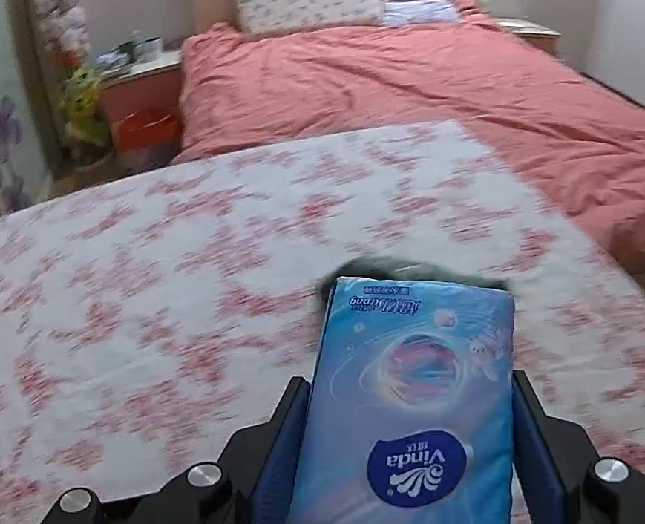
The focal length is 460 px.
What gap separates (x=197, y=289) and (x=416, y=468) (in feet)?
0.800

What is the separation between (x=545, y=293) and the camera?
0.917 feet

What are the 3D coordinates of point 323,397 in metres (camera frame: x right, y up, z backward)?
(0.000, -0.032, -0.107)

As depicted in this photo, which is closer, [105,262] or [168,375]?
[168,375]

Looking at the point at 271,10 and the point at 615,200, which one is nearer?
the point at 615,200

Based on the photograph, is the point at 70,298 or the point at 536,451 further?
the point at 70,298

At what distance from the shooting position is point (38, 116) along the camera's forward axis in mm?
1970

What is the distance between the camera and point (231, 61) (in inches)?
64.28

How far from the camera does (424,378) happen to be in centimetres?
10.4

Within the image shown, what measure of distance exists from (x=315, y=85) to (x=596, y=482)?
1413mm

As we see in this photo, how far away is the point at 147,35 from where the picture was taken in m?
2.020

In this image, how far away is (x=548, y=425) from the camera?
0.273 feet

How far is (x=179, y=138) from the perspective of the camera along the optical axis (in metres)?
1.836

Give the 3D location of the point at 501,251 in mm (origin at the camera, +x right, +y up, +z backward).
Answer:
(129, 8, -315)

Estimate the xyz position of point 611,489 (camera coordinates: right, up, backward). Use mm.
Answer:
(47, -39, -59)

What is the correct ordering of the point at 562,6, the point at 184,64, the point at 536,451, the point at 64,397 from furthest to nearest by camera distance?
the point at 562,6 > the point at 184,64 > the point at 64,397 > the point at 536,451

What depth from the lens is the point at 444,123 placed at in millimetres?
489

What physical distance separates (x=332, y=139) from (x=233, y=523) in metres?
0.437

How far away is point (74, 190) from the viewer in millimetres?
2019

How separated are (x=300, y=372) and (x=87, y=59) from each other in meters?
2.276

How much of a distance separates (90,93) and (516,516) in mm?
2320

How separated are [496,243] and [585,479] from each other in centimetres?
27.5

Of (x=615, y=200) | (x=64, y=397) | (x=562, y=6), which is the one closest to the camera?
(x=64, y=397)
